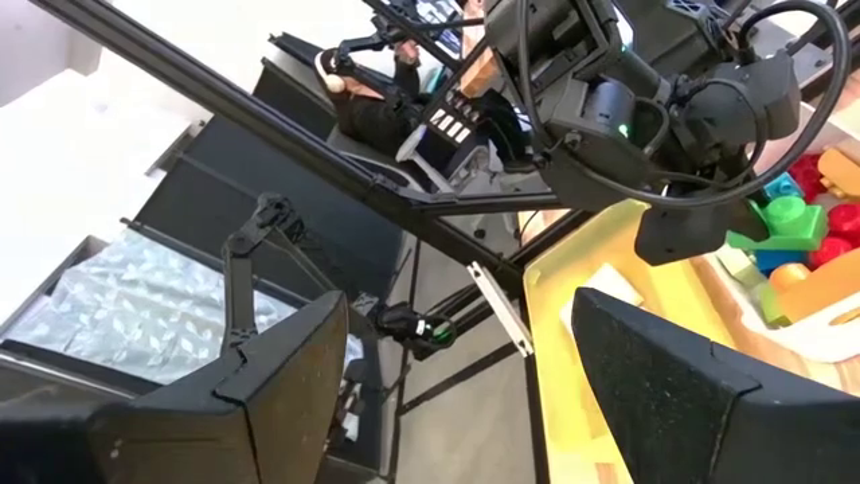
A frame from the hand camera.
| move to the yellow tray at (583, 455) in tool frame | Right 6 inches, then down 11 inches, then forward 9 inches |
| the orange block at (831, 283) lateral offset from the fingertips | Right 11 inches |
| the red block at (837, 246) horizontal offset from tool tip | Right 12 inches |
| the green block at (796, 221) distance (gripper tips) | 15 inches |
| end effector to the red block at (837, 246) axial | 8 inches |
